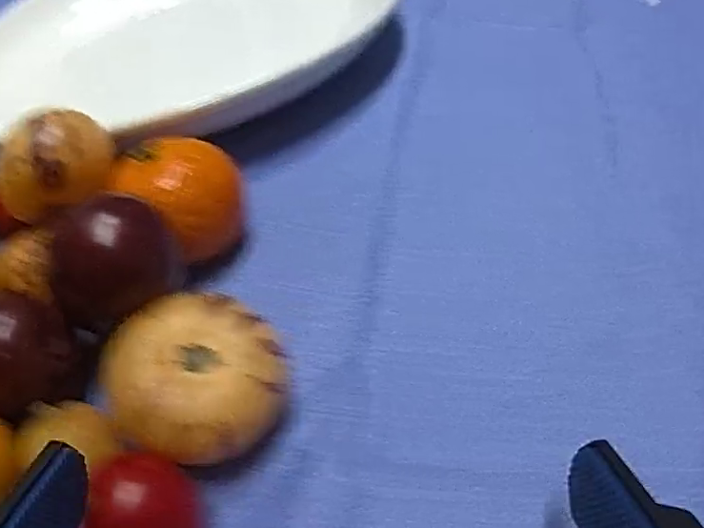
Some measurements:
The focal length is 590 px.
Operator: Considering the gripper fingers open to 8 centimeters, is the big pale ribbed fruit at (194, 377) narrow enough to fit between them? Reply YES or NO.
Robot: YES
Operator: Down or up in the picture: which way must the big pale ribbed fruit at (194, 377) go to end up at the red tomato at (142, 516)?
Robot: down
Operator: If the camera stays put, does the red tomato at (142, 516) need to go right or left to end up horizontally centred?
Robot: right
